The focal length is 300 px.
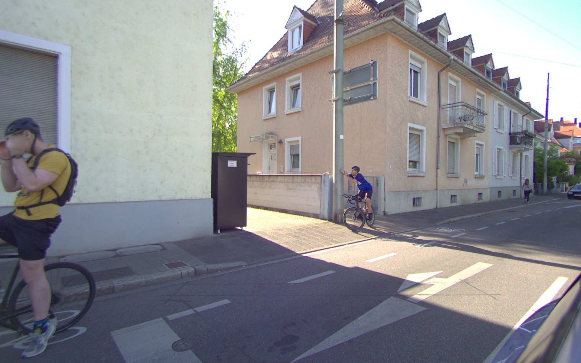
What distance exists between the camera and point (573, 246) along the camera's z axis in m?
6.90

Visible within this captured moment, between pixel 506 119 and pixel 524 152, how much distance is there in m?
5.63

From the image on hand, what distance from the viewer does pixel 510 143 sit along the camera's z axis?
23.3m

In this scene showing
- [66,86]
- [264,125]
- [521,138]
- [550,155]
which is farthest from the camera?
[550,155]

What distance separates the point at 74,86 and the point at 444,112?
51.4 feet

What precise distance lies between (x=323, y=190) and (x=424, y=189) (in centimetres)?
657

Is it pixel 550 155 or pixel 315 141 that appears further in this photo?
pixel 550 155

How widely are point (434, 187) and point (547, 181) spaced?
25347mm

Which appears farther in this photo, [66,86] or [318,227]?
[318,227]

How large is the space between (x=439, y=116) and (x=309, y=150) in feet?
22.0

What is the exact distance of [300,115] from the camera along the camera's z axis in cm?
1604

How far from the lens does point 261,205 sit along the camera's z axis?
42.1 feet

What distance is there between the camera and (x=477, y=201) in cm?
1824

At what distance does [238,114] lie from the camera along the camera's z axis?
20.9 m

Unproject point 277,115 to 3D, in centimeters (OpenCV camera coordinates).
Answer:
(-54, -352, 1751)

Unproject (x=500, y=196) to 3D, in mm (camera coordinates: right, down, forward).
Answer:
(15204, 1264, 21370)

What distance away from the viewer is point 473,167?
716 inches

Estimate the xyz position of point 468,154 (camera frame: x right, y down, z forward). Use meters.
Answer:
(10.74, -1.34, 17.69)

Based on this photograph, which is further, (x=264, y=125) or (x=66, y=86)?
(x=264, y=125)

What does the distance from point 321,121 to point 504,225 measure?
8.46 m

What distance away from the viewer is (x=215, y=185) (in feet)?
24.7

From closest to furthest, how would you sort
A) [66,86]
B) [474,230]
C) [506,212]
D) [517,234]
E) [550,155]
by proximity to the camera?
[66,86] < [517,234] < [474,230] < [506,212] < [550,155]

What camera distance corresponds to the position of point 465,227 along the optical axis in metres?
9.60
